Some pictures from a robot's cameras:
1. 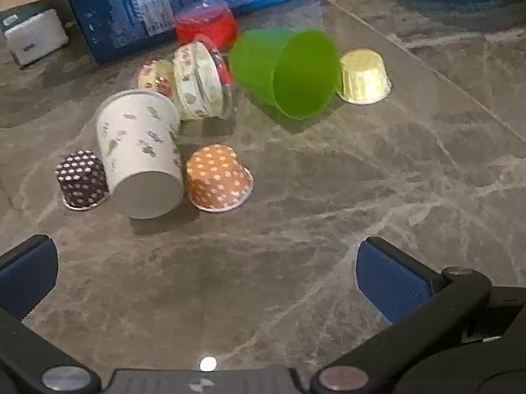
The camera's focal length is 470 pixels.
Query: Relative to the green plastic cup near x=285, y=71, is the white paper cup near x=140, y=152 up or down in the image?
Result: Down
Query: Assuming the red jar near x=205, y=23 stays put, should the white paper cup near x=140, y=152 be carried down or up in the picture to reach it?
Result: Up
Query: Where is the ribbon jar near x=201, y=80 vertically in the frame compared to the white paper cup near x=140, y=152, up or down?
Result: Up
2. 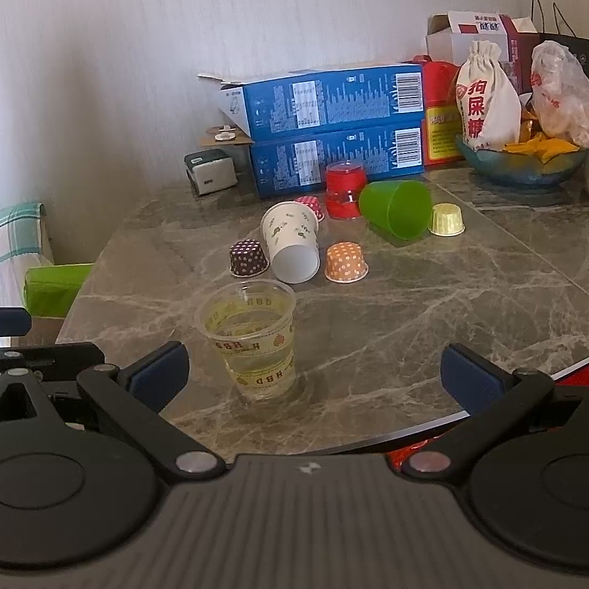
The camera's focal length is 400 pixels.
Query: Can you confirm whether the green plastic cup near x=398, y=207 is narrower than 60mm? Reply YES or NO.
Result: NO
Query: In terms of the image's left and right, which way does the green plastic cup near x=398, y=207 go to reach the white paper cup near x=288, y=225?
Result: Left
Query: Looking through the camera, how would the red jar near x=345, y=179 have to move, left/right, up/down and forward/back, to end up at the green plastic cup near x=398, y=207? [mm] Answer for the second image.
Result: 60mm right, 49mm down, 74mm back
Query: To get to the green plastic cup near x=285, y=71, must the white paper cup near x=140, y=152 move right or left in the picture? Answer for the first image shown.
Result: Right
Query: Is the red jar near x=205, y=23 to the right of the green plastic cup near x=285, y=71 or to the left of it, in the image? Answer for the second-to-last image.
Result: Left
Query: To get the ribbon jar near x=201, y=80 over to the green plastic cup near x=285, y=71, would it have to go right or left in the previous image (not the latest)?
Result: Right
